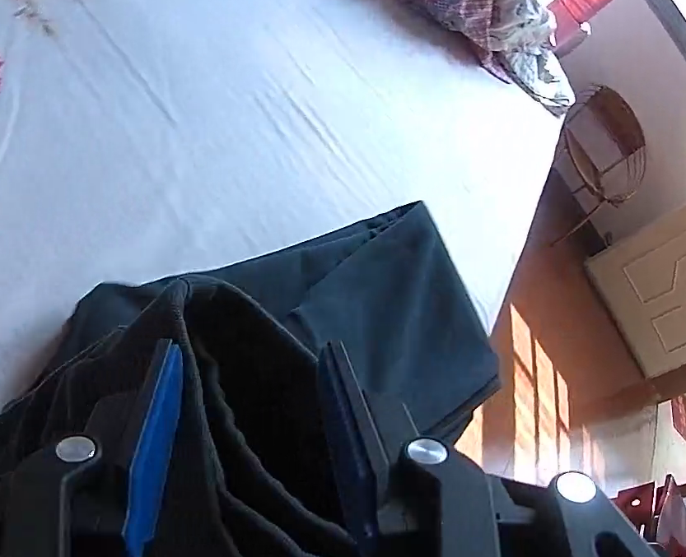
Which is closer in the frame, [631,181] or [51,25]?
[51,25]

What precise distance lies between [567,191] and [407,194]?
189.3cm

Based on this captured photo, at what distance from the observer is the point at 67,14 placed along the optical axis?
0.367 m

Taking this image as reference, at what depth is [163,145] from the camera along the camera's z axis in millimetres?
383

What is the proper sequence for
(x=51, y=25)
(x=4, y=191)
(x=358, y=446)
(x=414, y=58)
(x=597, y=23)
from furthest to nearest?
1. (x=597, y=23)
2. (x=414, y=58)
3. (x=51, y=25)
4. (x=4, y=191)
5. (x=358, y=446)

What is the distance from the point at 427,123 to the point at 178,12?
1.219 ft

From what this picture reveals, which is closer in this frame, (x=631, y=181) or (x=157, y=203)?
(x=157, y=203)

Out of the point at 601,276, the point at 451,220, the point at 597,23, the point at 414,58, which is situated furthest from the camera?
the point at 601,276

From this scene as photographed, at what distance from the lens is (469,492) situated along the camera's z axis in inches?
2.57

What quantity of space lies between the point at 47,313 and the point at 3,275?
3.8 cm

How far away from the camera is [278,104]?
0.498 meters

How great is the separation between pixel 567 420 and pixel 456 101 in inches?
52.97

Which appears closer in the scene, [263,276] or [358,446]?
[358,446]

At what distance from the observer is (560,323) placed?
1.855m

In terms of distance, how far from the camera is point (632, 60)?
173.2 centimetres

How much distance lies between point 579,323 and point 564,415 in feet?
1.568

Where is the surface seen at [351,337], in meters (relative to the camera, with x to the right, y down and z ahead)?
(0.007, 0.046, 0.397)

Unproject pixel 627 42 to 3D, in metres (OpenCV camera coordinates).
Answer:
(1.234, -0.919, 1.703)

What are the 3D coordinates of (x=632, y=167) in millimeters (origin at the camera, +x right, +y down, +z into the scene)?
(1299, -445, 1940)

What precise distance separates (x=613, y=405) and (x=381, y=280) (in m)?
2.036

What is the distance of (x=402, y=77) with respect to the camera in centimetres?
69.7

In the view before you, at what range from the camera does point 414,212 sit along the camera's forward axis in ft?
1.591

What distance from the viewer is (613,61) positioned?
5.823ft
